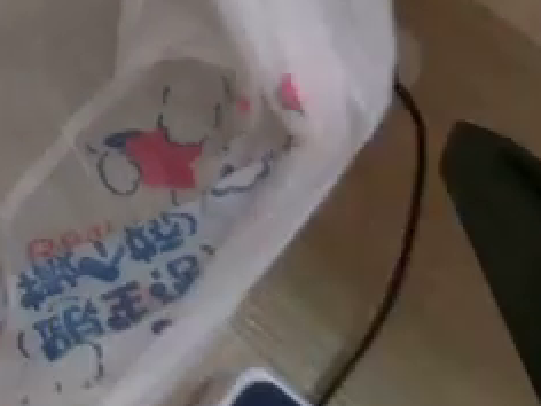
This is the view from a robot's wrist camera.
camera range to the printed packet at (147, 251): 40.0 centimeters
direct distance pixel (198, 251)–the printed packet at (147, 251): 2.7 centimeters
depth to pixel (228, 108): 44.4 centimeters
distance camera to pixel (166, 264): 39.7 centimeters
range to pixel (184, 177): 42.7 centimeters
pixel (143, 106) depth value: 43.4 centimeters
pixel (113, 102) distance from pixel (228, 108): 6.7 centimeters
